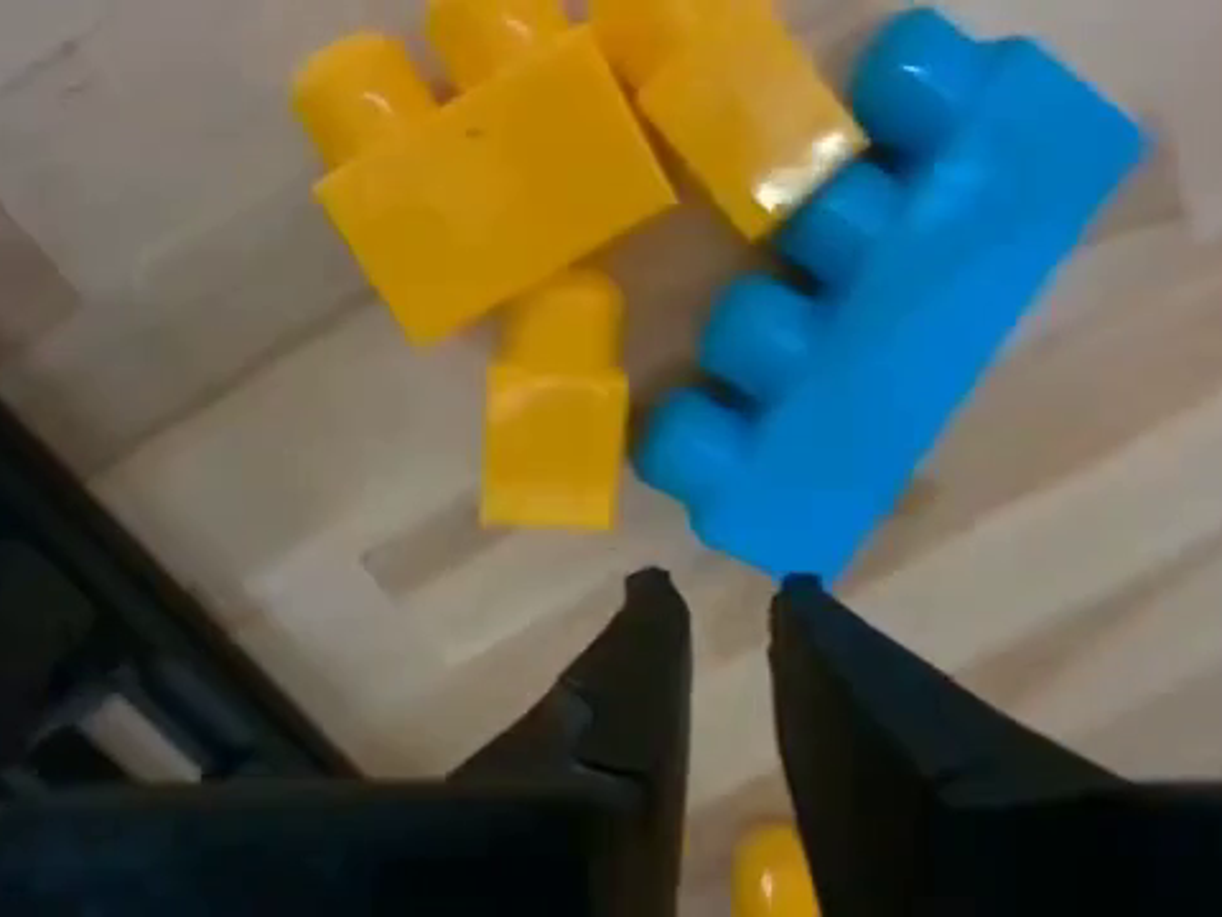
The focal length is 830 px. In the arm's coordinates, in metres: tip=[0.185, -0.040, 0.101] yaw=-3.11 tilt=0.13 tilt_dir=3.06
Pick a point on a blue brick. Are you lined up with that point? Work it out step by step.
Blue brick: pixel (884, 322)
Spot straight below the gripper: (650, 406)
Offset right in the picture ≈ 0.051 m
Offset up in the picture ≈ 0.022 m
Picture right, in the arm's axes = (cos(yaw), sin(yaw)) = (cos(-3.11), sin(-3.11)) = (-1.000, -0.032)
Picture up, in the arm's axes = (-sin(yaw), cos(yaw)) = (0.032, -1.000)
Move = offset right × picture right + offset up × picture up = 0.051 × (-1.000, -0.032) + 0.022 × (0.032, -1.000) = (-0.050, -0.024) m
Goal = tip + move = (0.185, -0.040) + (-0.050, -0.024) = (0.135, -0.064) m
Length of the move = √((-0.050)² + (-0.024)²) = 0.055 m
Lined up (within 0.02 m)? 0.055 ≥ 0.02, so no
